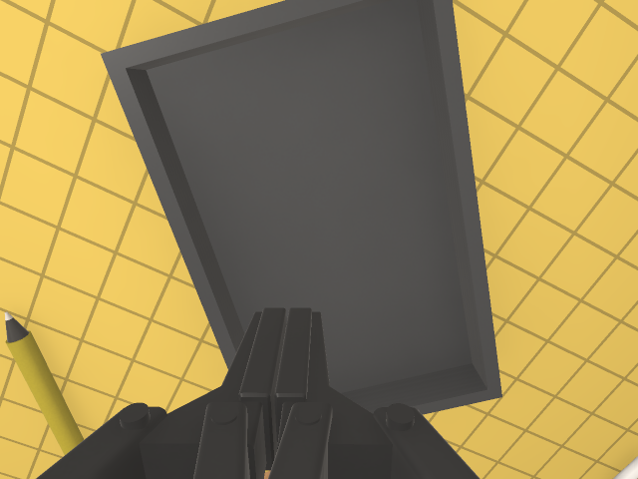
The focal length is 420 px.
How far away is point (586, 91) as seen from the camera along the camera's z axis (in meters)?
0.133

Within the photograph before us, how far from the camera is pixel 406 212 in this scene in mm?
142

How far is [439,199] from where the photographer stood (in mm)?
141

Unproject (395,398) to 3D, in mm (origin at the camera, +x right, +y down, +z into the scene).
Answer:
(29, 60, 157)

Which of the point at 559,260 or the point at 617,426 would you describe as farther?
the point at 617,426

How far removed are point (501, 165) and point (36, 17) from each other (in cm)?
15.0

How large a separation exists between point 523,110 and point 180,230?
0.376 feet

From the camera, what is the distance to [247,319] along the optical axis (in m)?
0.155

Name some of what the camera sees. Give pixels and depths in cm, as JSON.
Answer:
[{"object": "pen", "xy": [42, 384], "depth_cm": 15.7}, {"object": "tray", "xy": [326, 187], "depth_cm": 13.8}]

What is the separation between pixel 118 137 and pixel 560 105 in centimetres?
14.2

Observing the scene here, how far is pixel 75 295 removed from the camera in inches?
6.01

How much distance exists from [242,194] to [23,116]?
7.2 cm

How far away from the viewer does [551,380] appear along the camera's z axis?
17.2cm

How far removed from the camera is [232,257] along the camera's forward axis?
14.6cm

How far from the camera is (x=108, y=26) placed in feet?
0.402

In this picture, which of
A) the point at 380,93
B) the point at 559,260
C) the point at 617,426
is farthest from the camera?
the point at 617,426

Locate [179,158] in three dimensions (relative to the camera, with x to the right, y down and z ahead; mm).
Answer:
(-44, -26, 133)

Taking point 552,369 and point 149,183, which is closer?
point 149,183
